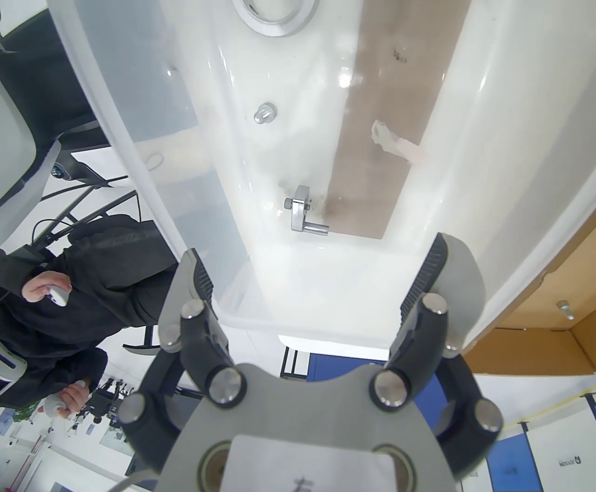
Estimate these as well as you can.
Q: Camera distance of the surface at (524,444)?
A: About 2815 millimeters.
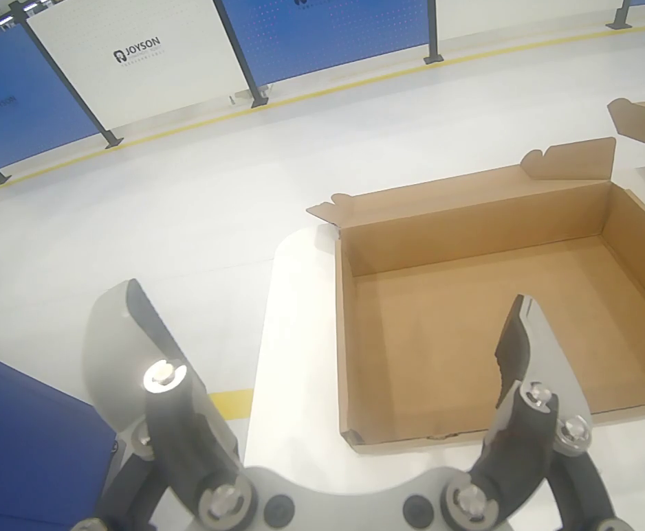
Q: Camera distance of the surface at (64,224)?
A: About 2453 millimeters.
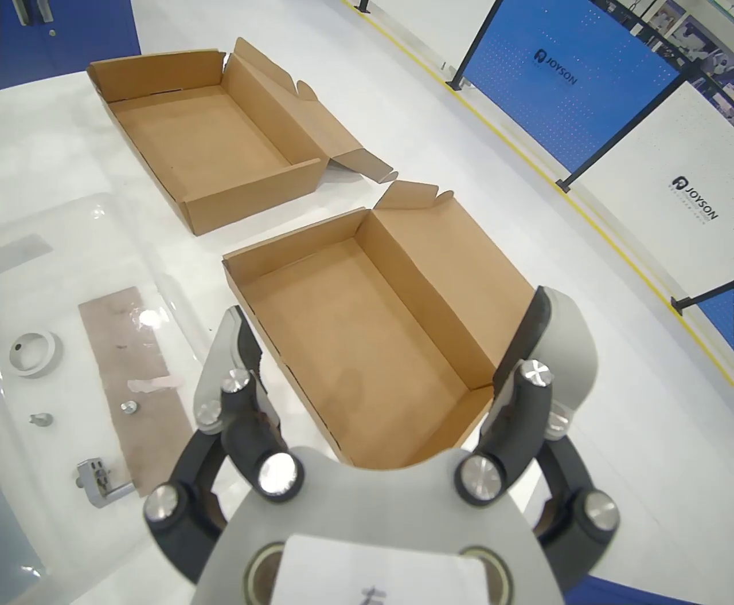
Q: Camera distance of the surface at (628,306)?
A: About 2067 millimeters.
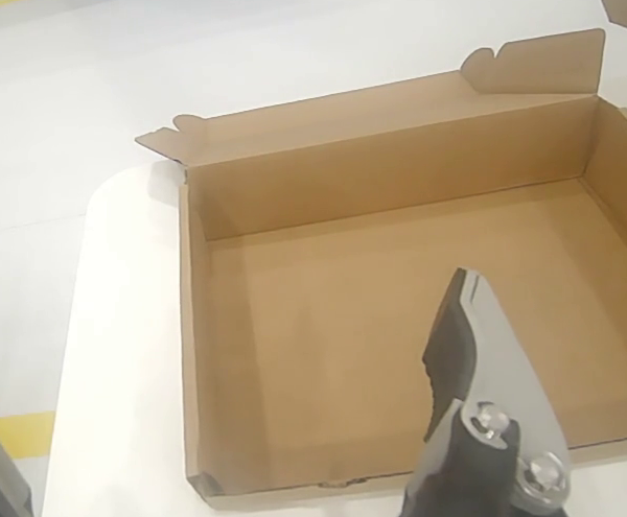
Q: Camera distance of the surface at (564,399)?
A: About 325 millimeters.
